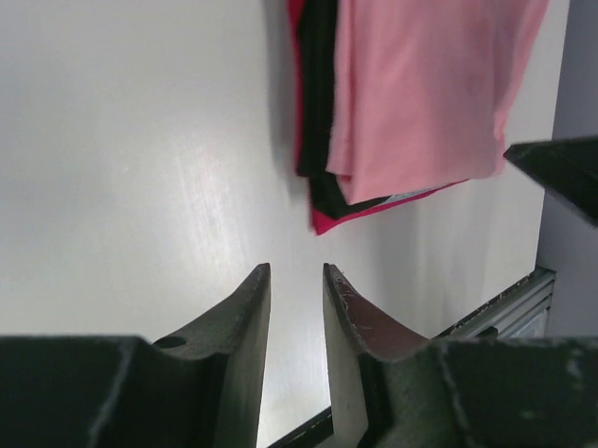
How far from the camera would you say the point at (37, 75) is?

roughly 18.9 cm

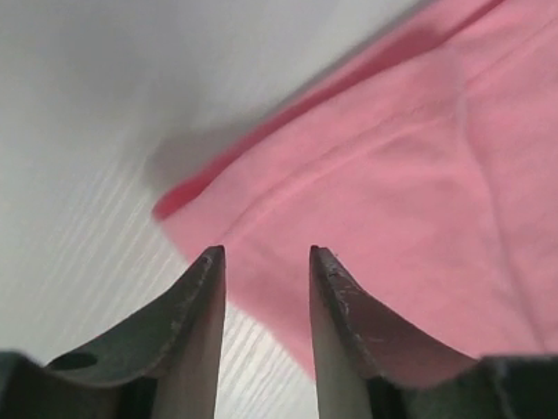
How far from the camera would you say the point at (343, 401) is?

roughly 7.9 cm

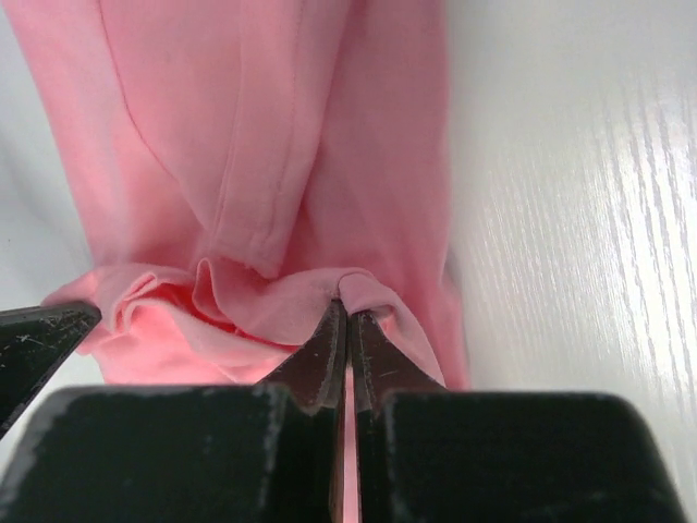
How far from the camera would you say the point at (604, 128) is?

roughly 14.9 cm

